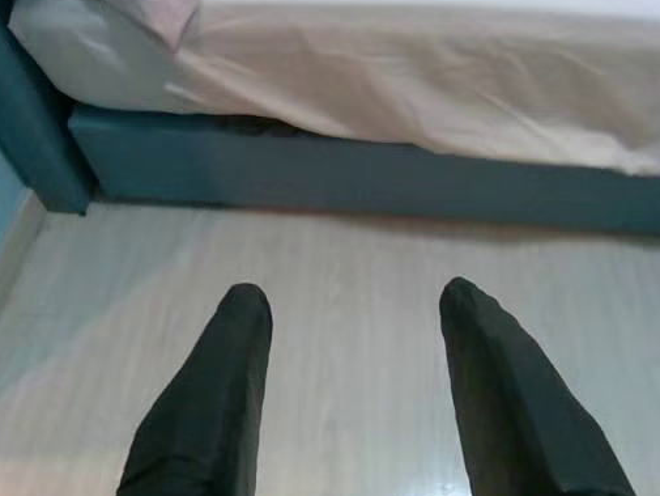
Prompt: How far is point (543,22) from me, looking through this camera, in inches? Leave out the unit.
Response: 25.9

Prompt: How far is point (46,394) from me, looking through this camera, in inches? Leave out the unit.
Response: 32.7

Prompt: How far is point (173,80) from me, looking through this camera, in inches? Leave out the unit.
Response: 30.1

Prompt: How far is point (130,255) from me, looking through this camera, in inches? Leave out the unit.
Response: 37.8

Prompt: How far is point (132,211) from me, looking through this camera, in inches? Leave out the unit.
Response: 39.8

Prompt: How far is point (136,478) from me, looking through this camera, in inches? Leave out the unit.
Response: 2.8

